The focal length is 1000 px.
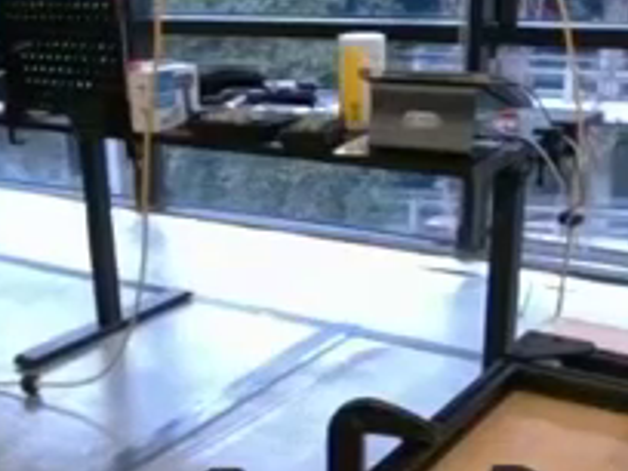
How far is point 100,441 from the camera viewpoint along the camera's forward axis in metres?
2.600

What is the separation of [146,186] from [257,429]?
62.01 inches

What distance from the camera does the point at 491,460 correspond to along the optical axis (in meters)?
0.715

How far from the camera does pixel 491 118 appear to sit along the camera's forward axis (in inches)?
85.01

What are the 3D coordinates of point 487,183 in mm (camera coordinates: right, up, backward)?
(383, 111, -2259)

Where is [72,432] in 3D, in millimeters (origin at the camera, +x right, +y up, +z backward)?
(-662, -539, -2660)

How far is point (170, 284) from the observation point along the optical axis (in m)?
3.768

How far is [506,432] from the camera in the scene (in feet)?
2.491

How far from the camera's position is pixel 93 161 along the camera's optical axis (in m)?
3.195

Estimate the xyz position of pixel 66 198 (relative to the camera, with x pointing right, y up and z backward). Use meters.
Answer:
(-1.210, 0.171, -4.850)

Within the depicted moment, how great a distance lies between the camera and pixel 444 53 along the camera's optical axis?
369.6 centimetres

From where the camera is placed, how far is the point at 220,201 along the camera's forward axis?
4288 mm

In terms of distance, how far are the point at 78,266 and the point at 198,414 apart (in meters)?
1.417

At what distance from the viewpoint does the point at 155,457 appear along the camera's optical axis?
99.30 inches
